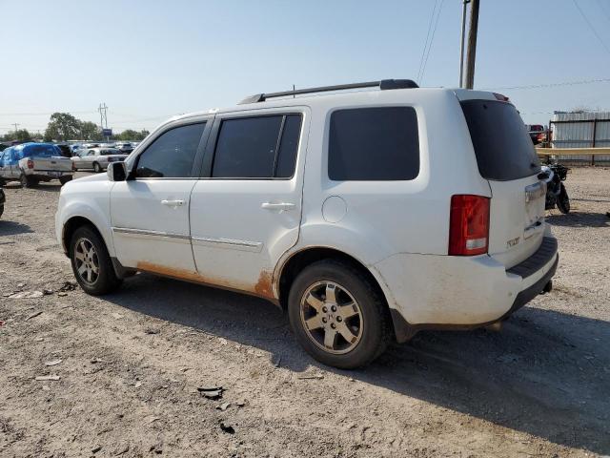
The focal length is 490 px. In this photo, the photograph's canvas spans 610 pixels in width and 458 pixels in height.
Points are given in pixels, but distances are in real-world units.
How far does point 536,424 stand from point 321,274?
1613 mm

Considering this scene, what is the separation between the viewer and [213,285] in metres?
4.32

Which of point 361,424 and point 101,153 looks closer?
point 361,424

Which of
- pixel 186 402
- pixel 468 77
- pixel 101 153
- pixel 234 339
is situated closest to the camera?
pixel 186 402

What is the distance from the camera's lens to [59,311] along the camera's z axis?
500 centimetres

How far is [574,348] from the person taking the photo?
3.93 metres

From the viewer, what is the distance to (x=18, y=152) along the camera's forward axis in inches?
797

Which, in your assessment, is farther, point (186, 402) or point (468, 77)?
point (468, 77)

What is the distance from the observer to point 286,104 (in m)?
3.85

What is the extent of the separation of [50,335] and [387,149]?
338 cm

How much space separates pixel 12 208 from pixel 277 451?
1401cm

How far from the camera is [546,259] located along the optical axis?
11.7 ft

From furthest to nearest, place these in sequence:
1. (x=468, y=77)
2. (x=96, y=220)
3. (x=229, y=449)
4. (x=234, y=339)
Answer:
(x=468, y=77), (x=96, y=220), (x=234, y=339), (x=229, y=449)

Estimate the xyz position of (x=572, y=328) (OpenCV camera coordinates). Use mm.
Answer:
(2346, 874, 4316)

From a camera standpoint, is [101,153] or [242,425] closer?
[242,425]

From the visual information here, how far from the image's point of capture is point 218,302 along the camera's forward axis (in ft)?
16.8

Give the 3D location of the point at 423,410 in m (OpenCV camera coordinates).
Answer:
(0.75, 1.15, 3.10)

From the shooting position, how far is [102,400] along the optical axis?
10.7ft

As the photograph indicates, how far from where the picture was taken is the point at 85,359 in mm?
3895

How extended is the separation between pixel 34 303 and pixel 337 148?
3.86 meters

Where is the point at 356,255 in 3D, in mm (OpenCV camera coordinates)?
(344, 173, 3256)

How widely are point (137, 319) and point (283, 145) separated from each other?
2321mm

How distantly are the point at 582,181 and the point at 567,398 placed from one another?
15149 mm
